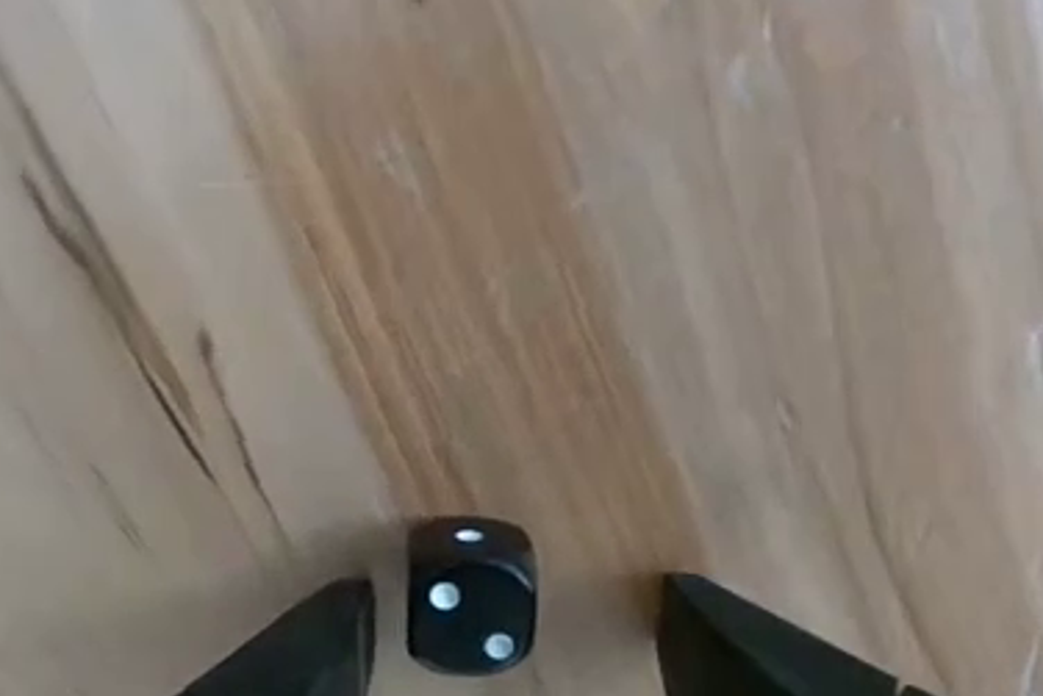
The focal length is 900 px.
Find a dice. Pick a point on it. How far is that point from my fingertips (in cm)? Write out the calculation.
Where the fingertips would meet: at (528, 604), depth ≈ 10.9 cm
Dice: at (472, 572), depth ≈ 9.8 cm
Ahead = object depth - fingertip depth = 9.8 - 10.9 = -1.1 cm
Right of the fingertips ≈ -0.7 cm
Down from the fingertips ≈ -0.5 cm
Straight-line distance = √(ahead² + right² + down²) = √((-1.1)² + (-0.7)² + (-0.5)²) = 1.4 cm
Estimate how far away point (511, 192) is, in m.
0.097
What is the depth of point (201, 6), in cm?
9.2
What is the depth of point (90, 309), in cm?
9.9
